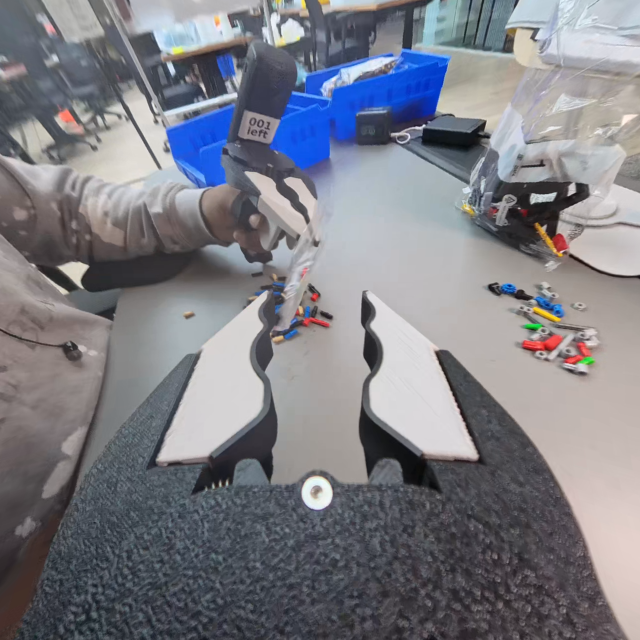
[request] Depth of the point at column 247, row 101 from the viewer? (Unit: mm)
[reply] 258 millimetres
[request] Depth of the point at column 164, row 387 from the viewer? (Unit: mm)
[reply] 79 millimetres
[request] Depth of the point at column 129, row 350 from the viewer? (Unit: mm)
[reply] 325 millimetres
